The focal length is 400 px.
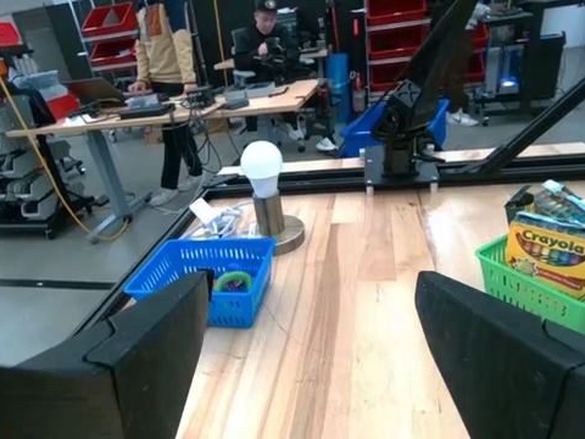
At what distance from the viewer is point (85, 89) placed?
7.896 feet

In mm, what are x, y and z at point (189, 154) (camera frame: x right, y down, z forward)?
(-816, -515, 3099)

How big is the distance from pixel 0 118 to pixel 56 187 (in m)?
0.501

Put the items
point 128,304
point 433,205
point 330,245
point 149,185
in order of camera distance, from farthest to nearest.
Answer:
1. point 149,185
2. point 433,205
3. point 330,245
4. point 128,304

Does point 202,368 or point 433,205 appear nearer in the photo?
point 202,368

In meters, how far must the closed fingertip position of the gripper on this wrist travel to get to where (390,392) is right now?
0.275

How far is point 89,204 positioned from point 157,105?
3.878ft

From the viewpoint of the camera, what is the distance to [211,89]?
2169 mm

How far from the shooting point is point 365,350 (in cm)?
38.4

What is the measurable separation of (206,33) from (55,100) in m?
1.857

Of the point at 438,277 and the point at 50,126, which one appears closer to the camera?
the point at 438,277

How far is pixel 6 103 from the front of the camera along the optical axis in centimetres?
226.6

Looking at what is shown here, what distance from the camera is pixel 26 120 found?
7.134ft

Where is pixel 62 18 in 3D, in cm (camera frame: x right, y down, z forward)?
(-260.5, -227.3, 436.4)

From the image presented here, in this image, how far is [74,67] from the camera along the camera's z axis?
4.560 m

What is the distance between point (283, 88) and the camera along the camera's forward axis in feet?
7.074

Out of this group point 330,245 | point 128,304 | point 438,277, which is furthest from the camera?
point 330,245

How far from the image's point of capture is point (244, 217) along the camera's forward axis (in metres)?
0.667

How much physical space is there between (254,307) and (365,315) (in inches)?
4.73

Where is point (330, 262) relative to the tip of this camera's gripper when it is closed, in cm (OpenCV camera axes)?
(4.4, 3.8, 41.8)

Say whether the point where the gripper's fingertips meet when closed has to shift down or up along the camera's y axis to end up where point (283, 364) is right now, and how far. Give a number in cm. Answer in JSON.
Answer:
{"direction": "down", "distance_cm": 12.1}

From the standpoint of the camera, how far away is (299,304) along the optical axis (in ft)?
1.510

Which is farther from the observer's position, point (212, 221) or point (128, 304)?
point (212, 221)

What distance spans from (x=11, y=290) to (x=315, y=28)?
3.095 metres

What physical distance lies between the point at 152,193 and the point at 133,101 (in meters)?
0.998

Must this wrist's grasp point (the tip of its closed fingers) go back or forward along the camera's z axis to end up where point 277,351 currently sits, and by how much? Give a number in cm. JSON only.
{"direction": "forward", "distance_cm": 28.8}

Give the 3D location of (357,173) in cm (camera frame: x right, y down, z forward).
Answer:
(12.5, -8.8, 76.4)
